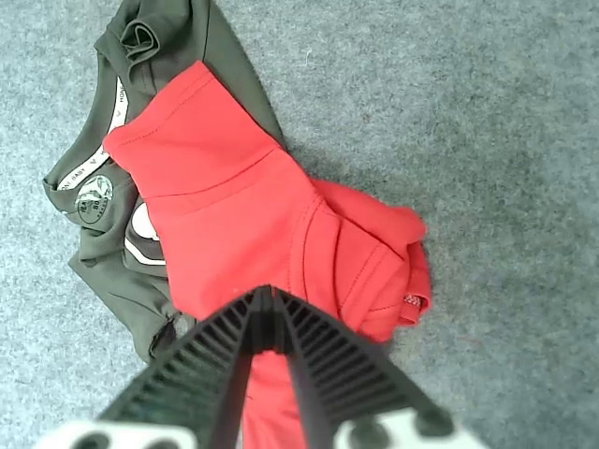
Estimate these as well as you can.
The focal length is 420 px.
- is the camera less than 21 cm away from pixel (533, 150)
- No
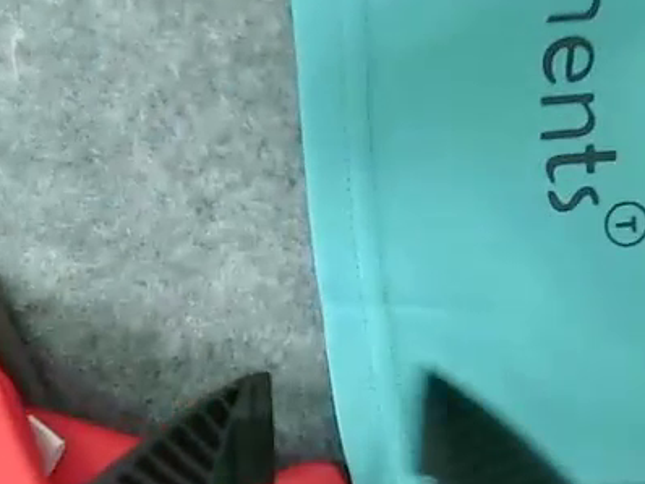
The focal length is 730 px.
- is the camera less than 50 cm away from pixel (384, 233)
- Yes
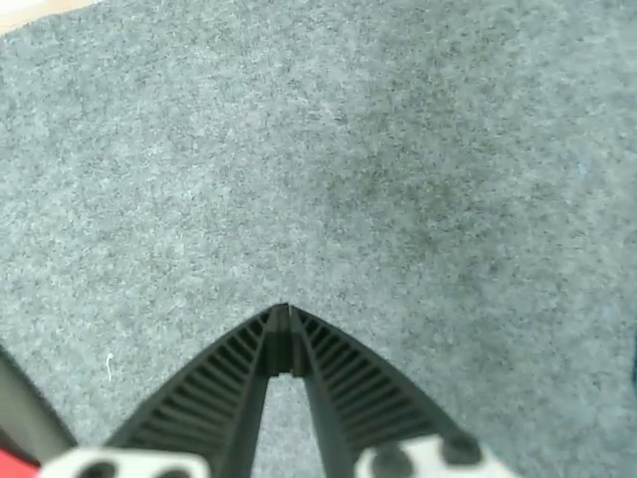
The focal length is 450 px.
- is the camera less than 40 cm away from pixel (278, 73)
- Yes
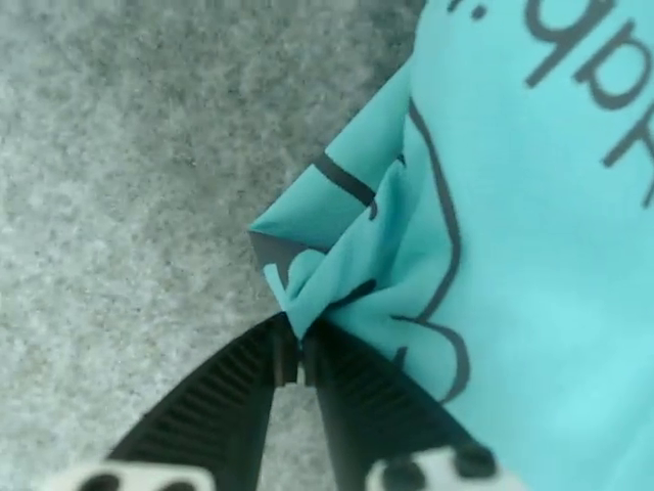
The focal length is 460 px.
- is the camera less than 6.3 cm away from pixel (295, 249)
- No
